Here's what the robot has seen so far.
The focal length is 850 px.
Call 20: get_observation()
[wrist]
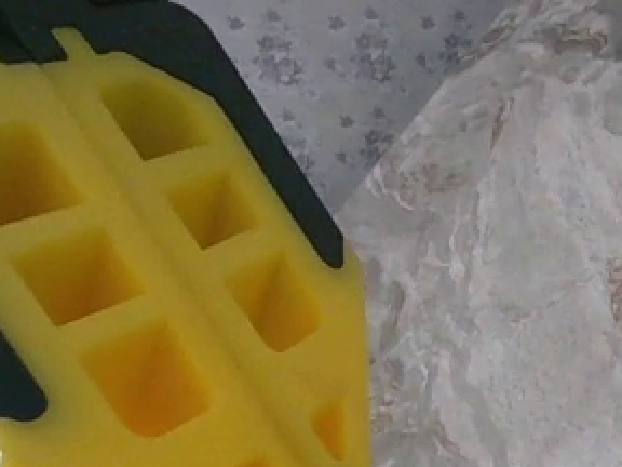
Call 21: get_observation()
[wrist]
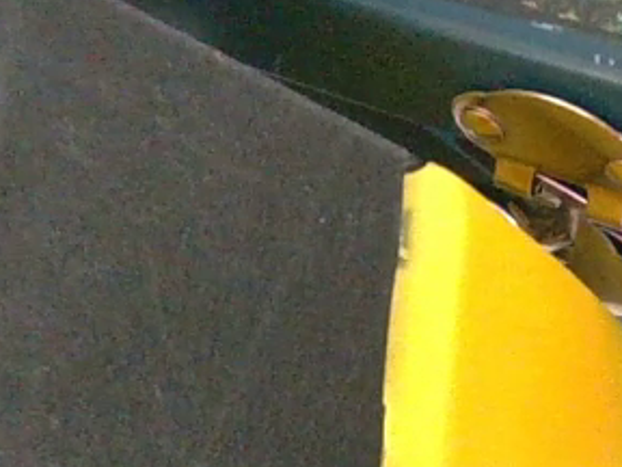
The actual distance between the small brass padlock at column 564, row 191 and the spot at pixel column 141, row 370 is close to 48 millimeters.
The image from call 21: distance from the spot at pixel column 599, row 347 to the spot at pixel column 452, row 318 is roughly 24 millimeters
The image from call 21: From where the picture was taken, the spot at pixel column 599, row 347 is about 79 millimeters away.
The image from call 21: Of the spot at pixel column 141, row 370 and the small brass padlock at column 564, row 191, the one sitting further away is the small brass padlock at column 564, row 191.
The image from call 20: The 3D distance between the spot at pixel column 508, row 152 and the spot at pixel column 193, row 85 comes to 513 millimeters.
